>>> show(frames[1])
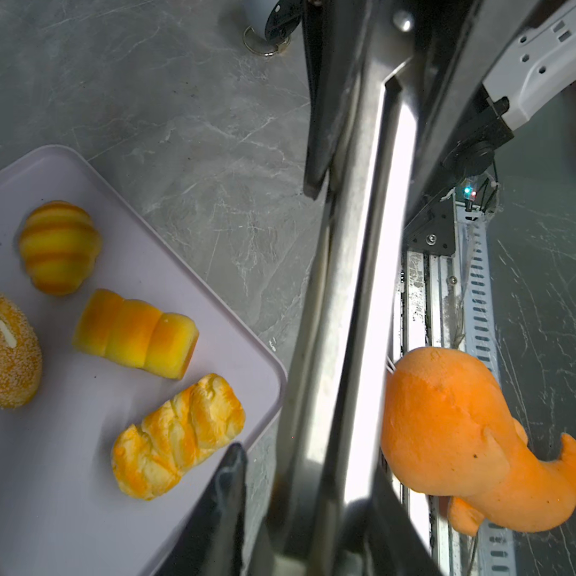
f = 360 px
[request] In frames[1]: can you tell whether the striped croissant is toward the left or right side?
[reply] left
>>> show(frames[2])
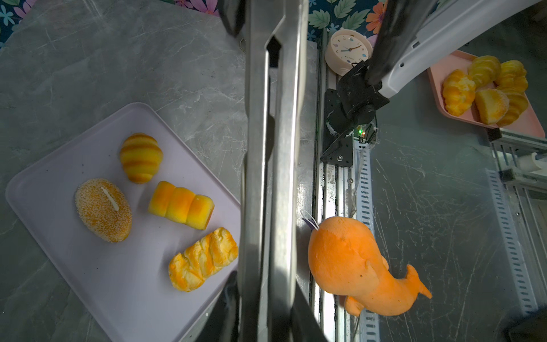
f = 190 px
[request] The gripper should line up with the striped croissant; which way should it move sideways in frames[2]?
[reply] left
